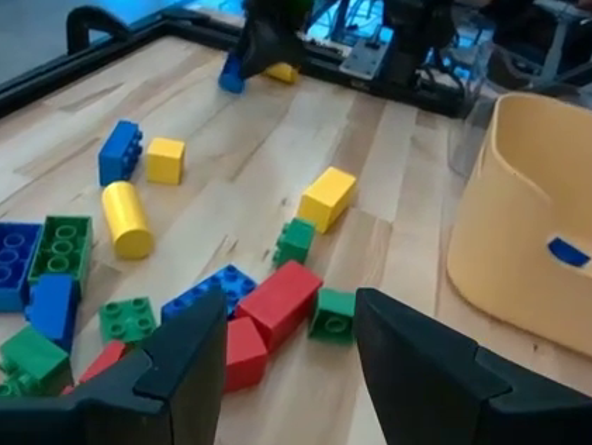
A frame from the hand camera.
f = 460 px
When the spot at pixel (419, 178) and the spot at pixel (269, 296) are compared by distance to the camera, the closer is the spot at pixel (269, 296).
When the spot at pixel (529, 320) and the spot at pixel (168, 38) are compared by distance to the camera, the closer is the spot at pixel (529, 320).
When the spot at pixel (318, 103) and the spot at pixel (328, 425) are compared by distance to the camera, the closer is the spot at pixel (328, 425).
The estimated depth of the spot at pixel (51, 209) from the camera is 14 inches.
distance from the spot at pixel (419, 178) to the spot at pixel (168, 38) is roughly 18 inches
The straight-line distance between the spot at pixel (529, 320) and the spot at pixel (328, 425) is 7 inches.
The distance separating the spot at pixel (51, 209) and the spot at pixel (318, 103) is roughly 15 inches.
